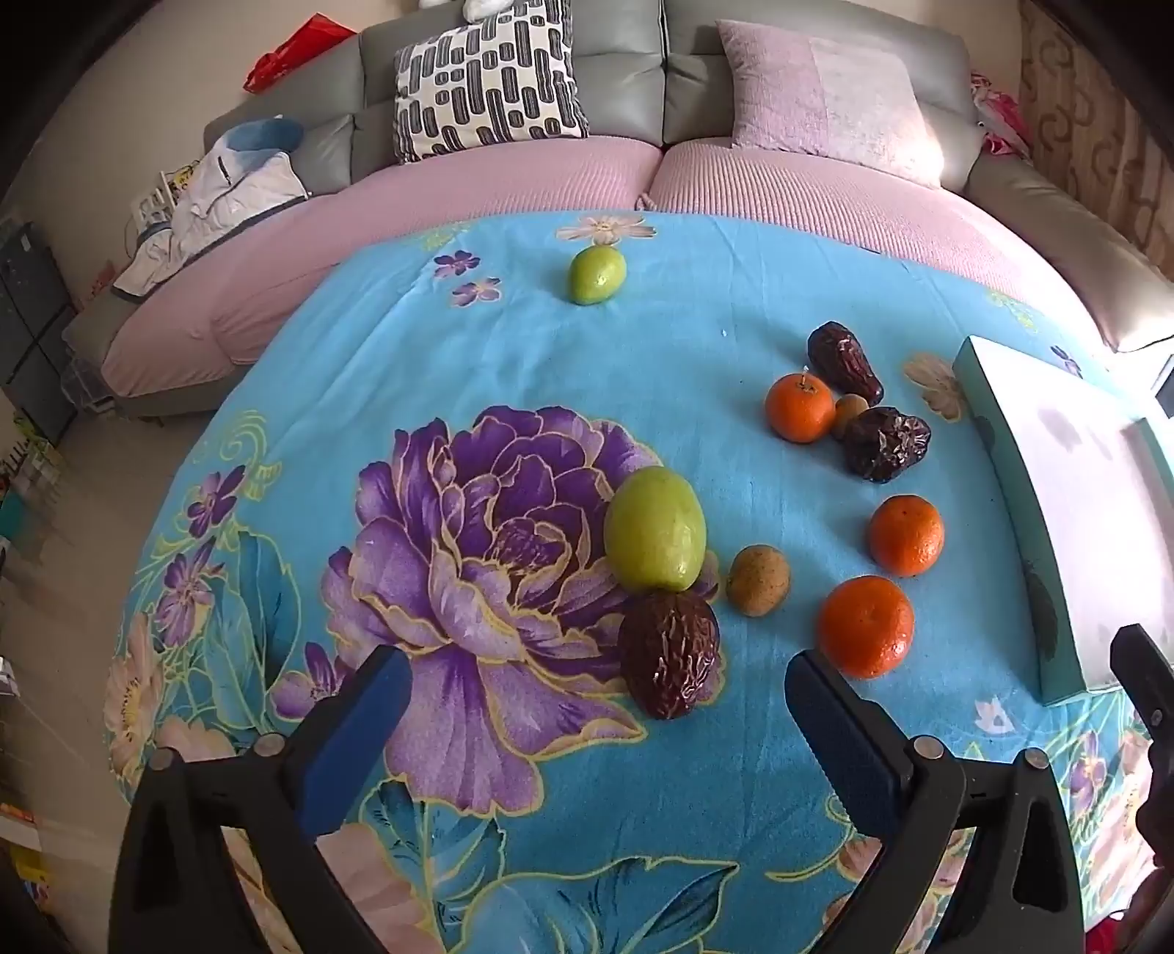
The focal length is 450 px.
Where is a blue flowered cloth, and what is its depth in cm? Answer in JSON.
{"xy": [514, 353], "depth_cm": 25.7}
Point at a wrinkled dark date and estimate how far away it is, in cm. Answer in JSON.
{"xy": [668, 654], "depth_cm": 13.9}
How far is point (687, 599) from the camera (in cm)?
14.9
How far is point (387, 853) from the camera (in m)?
0.121
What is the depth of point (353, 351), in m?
0.274
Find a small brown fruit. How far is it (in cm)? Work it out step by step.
Location: (758, 580)
Edge pixels: (758, 544), (758, 617)
Apparent size = 617 - 544 = 73 px
Actual size: about 2.7 cm
Distance = focal length * actual size / apparent size = 450 * 2.7 / 73 = 16.6 cm
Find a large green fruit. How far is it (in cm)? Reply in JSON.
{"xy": [655, 529], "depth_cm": 15.7}
